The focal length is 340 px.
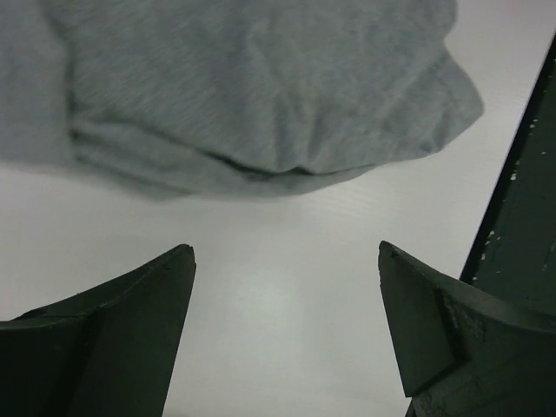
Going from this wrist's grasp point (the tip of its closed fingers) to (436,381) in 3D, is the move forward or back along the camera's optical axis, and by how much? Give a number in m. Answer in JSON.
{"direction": "back", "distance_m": 0.059}

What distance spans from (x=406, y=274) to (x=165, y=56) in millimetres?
231

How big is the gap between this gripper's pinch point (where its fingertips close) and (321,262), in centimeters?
16.0

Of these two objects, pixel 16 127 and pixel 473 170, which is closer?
pixel 16 127

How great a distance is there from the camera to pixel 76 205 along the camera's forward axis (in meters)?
0.269

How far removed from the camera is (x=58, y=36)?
240 millimetres

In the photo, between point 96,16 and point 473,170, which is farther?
point 473,170

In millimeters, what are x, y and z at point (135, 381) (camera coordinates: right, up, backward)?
(-40, -47, -92)

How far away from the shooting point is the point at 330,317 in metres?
0.316

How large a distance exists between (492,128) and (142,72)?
0.292 metres

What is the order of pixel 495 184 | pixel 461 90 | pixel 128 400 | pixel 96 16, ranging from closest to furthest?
pixel 128 400
pixel 96 16
pixel 461 90
pixel 495 184

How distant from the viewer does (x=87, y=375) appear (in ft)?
0.231

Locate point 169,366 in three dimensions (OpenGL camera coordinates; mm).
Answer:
(-40, -55, -119)

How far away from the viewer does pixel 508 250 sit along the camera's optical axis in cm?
31.9

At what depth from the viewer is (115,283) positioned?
9.8 centimetres

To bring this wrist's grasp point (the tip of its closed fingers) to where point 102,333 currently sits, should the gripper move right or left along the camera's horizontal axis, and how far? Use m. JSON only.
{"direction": "left", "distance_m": 0.042}

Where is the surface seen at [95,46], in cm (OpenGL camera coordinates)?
(-13.6, 11.8, -24.3)

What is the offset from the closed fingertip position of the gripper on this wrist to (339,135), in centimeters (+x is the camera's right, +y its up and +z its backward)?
(4.5, 7.9, -12.6)

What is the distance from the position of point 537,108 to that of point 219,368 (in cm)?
36.9

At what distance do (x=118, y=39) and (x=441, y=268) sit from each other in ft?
1.089

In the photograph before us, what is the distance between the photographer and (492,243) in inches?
12.46

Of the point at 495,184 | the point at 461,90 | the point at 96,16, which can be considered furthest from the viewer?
the point at 495,184

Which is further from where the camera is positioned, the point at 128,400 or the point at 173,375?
the point at 173,375

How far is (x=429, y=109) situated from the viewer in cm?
28.1

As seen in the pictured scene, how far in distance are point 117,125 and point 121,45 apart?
57mm

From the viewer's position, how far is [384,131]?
0.280 metres

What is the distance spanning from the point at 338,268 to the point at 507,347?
0.809ft
